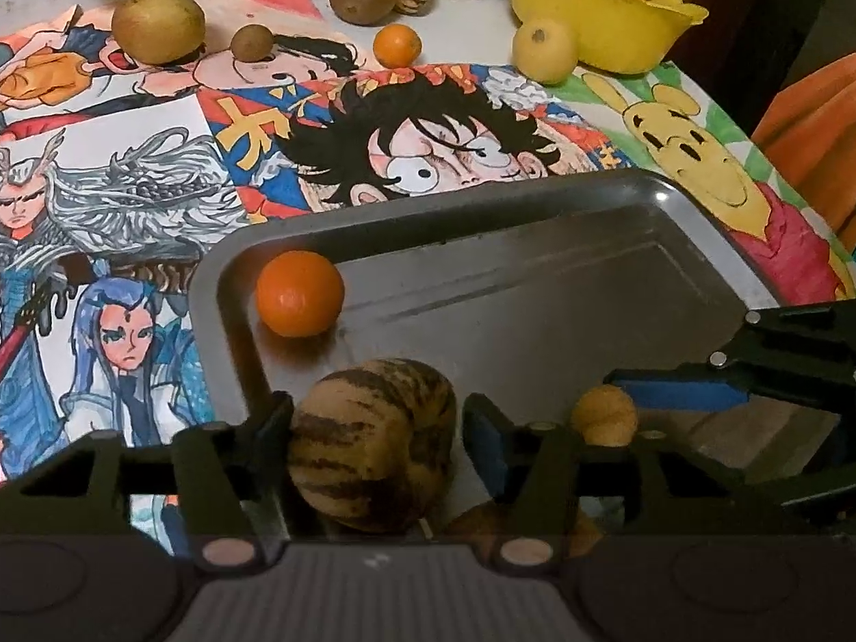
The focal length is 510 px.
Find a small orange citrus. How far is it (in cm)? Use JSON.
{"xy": [298, 290], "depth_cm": 18.0}
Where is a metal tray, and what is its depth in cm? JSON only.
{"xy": [527, 290], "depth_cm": 23.0}
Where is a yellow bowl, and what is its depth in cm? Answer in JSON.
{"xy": [625, 33], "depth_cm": 37.3}
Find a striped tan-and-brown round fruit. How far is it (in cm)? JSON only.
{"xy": [371, 441], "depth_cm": 12.1}
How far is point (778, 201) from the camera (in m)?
0.37
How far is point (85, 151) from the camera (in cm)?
23.5
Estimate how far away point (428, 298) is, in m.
0.22
